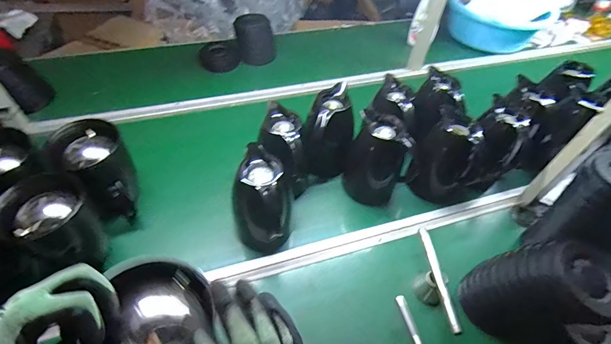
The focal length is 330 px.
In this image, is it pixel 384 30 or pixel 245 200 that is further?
pixel 384 30

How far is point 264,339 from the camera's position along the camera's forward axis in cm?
29.1

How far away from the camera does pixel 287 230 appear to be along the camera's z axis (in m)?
0.721

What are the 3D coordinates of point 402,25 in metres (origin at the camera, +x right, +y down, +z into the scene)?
(0.387, -0.581, 1.318)

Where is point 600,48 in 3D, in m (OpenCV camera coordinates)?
(1.148, -0.479, 1.295)

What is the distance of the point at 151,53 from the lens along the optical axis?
118.7cm

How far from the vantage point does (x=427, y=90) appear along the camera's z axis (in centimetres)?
81.7

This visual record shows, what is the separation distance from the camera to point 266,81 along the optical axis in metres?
1.190

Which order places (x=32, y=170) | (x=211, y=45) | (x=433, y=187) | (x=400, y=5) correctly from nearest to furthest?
(x=32, y=170)
(x=433, y=187)
(x=211, y=45)
(x=400, y=5)

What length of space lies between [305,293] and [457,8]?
48.01 inches

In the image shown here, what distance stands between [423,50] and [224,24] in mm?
998

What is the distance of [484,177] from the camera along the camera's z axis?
2.653 ft

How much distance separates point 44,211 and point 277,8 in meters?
1.260

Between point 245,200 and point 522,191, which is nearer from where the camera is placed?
point 245,200

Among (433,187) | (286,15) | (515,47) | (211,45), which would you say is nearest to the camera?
(433,187)

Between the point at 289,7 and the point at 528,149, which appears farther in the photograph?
the point at 289,7

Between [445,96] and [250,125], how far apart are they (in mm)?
535

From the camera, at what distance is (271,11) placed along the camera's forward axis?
148.4cm

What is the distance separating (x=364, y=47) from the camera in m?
1.295

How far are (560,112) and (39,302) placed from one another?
3.458 feet

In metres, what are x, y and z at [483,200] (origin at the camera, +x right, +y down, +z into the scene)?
(0.437, 0.069, 0.813)

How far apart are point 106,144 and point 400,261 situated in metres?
0.671

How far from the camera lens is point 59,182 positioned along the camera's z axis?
59.5 centimetres
